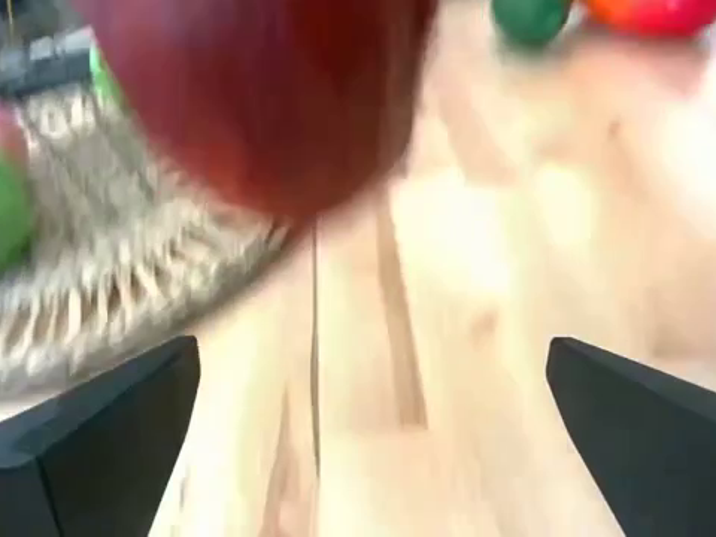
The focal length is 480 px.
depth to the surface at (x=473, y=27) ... 40.9 centimetres
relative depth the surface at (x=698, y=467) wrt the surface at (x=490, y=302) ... -14.9 centimetres
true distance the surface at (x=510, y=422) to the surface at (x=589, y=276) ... 8.0 centimetres
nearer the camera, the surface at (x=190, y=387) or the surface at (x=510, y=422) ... The surface at (x=190, y=387)
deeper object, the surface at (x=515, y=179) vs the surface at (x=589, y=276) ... The surface at (x=515, y=179)
